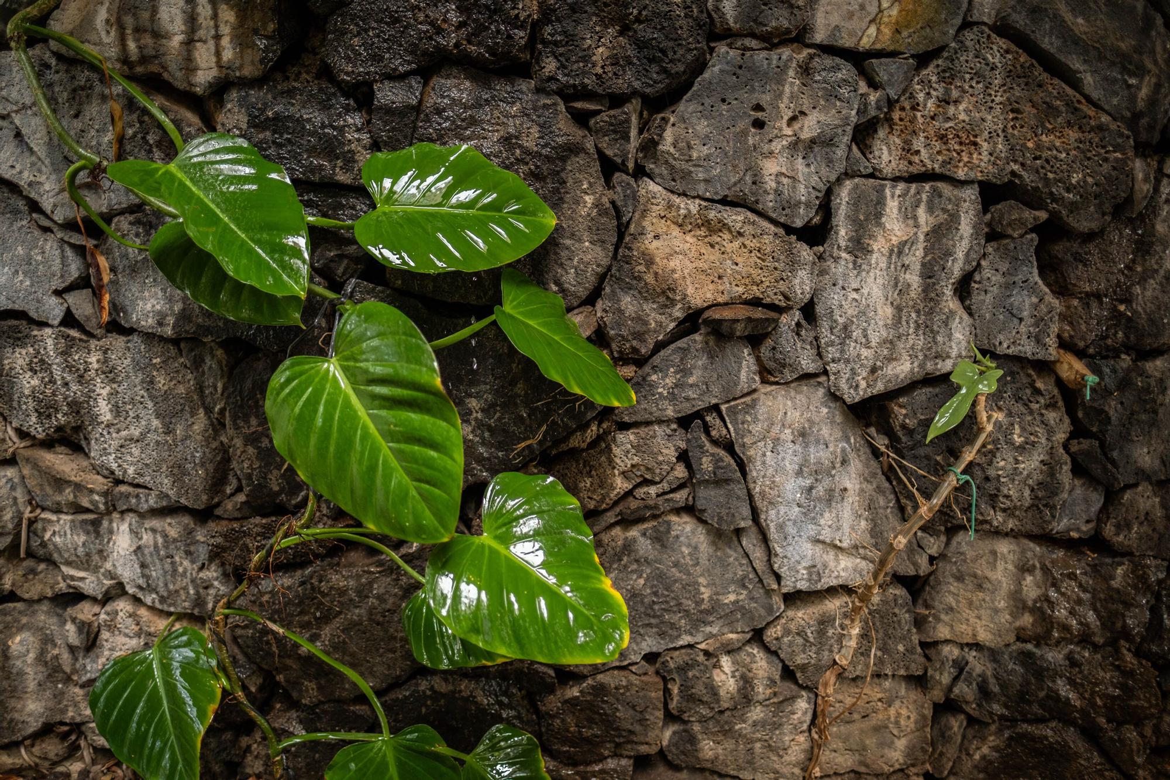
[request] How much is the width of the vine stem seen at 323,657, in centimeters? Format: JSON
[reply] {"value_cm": 0.8}
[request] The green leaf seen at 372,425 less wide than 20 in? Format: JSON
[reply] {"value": true}
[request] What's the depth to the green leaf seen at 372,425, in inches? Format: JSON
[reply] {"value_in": 27.7}
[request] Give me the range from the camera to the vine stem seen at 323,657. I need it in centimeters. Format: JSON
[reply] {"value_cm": 82.5}
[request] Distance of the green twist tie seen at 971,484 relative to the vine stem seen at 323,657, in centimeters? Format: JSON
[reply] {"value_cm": 71.6}
